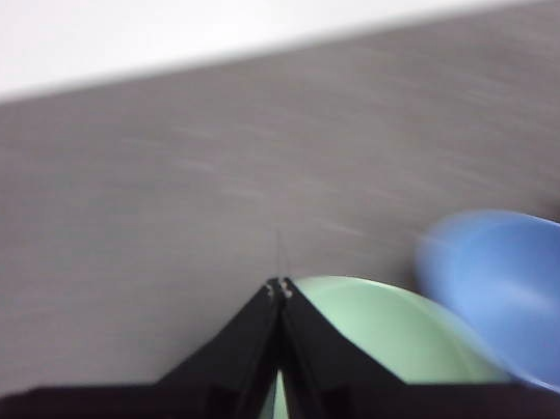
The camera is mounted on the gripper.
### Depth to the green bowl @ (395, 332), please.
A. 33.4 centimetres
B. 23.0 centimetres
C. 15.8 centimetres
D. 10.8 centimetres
A

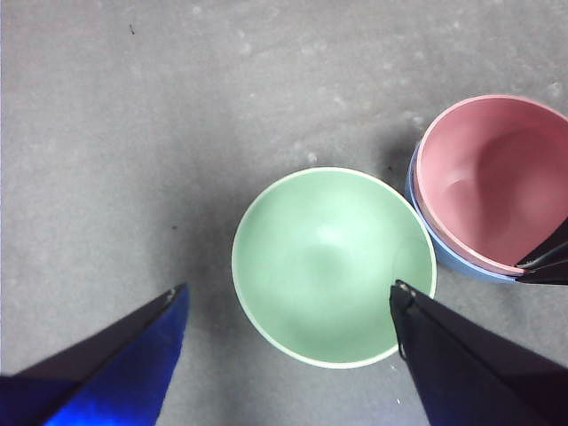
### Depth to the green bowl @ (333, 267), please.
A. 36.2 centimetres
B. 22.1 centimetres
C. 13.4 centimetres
A

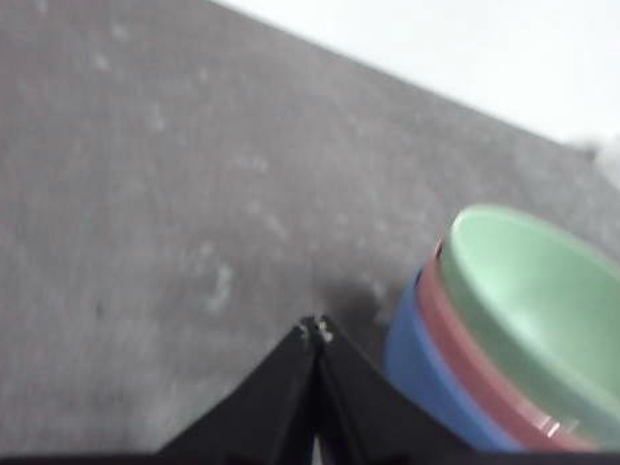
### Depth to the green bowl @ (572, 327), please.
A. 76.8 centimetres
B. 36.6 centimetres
B

